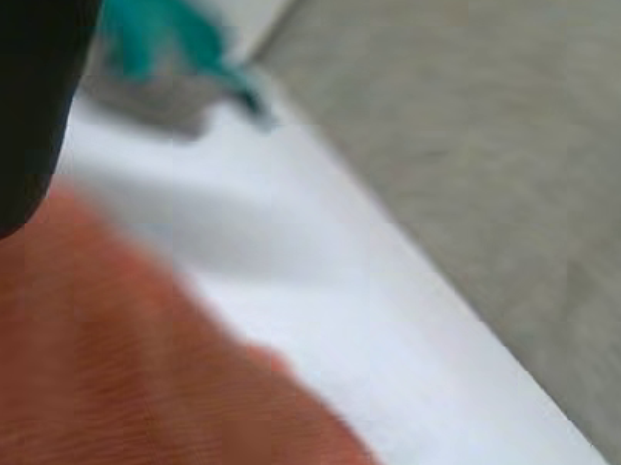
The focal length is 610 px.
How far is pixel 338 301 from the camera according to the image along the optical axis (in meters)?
0.493

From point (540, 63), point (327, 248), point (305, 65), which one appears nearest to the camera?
point (327, 248)

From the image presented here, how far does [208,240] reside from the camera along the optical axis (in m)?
0.440

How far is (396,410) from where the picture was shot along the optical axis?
41.6 cm

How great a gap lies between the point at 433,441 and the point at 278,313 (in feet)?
0.448

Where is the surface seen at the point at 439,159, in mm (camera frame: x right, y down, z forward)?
(163, -92, 748)

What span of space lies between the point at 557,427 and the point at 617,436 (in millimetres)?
68

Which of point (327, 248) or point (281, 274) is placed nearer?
point (281, 274)

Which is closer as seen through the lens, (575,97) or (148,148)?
(148,148)

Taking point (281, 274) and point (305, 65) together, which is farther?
point (305, 65)

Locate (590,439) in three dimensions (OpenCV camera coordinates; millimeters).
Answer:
(286, 211, 607)

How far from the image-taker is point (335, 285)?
510 millimetres

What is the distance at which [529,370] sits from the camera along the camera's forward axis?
0.653m

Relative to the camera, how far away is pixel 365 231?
2.201 ft

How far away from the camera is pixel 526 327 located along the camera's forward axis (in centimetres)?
66.0

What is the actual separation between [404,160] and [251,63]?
0.333 m

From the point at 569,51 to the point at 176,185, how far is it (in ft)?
1.534

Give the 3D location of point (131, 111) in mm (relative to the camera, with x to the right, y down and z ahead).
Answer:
(-145, -99, 504)

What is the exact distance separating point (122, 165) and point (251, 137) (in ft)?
0.816

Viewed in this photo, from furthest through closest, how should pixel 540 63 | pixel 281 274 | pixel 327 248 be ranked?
1. pixel 540 63
2. pixel 327 248
3. pixel 281 274

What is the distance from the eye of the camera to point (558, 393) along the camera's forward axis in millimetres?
631

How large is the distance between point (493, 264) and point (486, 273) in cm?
1.4

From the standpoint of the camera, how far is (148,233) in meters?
0.399
